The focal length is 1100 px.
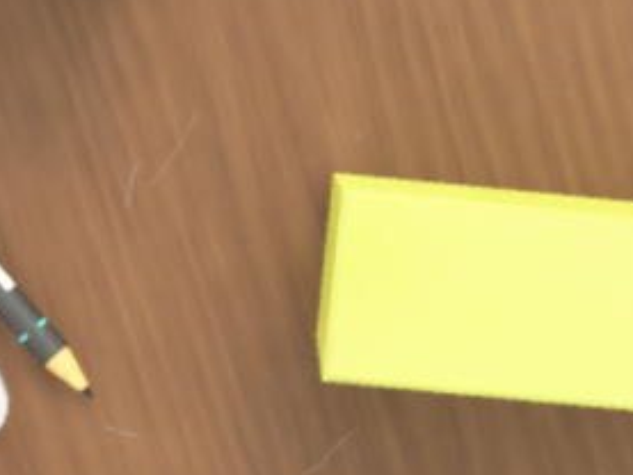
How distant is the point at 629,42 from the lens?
0.821 feet

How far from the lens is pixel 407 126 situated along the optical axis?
25.1cm

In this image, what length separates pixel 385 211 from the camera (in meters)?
0.21

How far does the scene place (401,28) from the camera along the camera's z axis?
9.79 inches

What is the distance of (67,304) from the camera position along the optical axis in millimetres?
254

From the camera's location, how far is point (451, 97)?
251 millimetres

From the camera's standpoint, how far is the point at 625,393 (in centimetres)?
21.3
